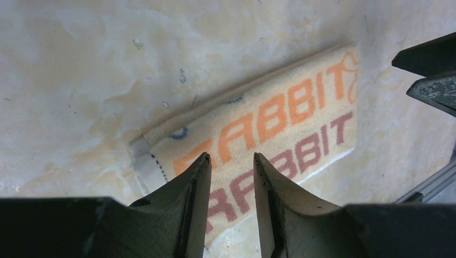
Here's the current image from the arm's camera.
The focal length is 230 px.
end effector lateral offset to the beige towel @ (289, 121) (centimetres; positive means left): -5.5
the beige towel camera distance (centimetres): 22.3
